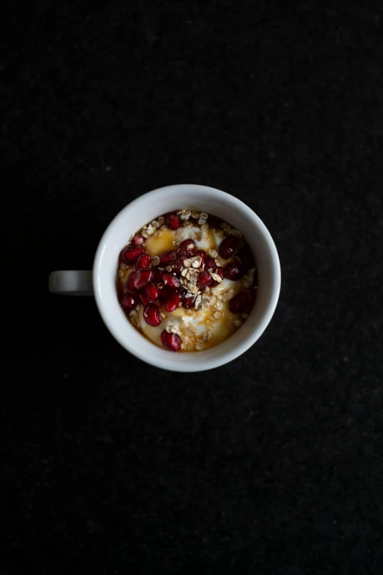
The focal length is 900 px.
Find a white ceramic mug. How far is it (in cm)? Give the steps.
Location: (122, 236)
Edges: (49, 283), (278, 269)
Apparent size = sqrt((278 - 49)**2 + (283 - 269)**2) = 229 px
Physical size ~ 11.9 cm
Distance = focal length * physical size / apparent size = 900 * 11.9 / 229 = 46.8 cm
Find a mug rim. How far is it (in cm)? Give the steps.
Location: (169, 355)
Edges: (117, 213), (254, 342)
Apparent size = sqrt((254 - 117)**2 + (342 - 213)**2) = 188 px
Physical size ~ 9.6 cm
Distance = focal length * physical size / apparent size = 900 * 9.6 / 188 = 46.0 cm
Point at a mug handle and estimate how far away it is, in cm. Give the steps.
Location: (71, 282)
Edges: (48, 282), (92, 283)
Apparent size = sqrt((92 - 48)**2 + (283 - 282)**2) = 44 px
Physical size ~ 2.2 cm
Distance = focal length * physical size / apparent size = 900 * 2.2 / 44 = 45.0 cm
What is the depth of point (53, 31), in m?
0.54
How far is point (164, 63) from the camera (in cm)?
53.5
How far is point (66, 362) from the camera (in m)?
0.53
